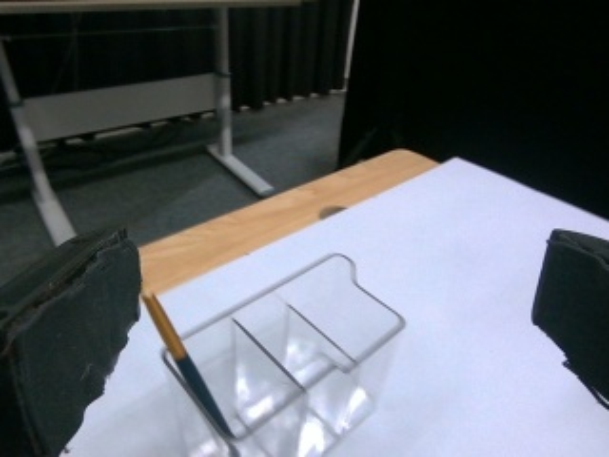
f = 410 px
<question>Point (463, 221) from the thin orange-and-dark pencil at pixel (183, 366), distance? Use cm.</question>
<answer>40.9</answer>
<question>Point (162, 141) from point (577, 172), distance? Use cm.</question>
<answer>177.3</answer>
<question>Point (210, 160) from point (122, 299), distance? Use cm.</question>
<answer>194.3</answer>
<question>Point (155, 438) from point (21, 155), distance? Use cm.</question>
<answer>195.6</answer>
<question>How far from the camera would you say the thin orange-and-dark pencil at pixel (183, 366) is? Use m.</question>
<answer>0.189</answer>
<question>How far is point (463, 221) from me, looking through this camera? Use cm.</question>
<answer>50.5</answer>
